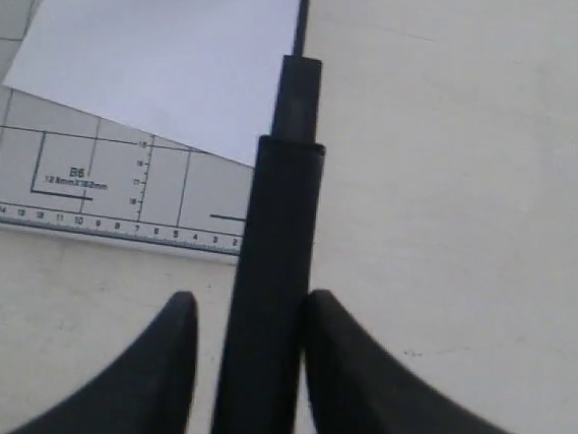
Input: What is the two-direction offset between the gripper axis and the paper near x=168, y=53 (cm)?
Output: It's 4.3 cm left and 4.7 cm up.
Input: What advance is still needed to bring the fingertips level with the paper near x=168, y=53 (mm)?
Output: Roughly 181 mm.
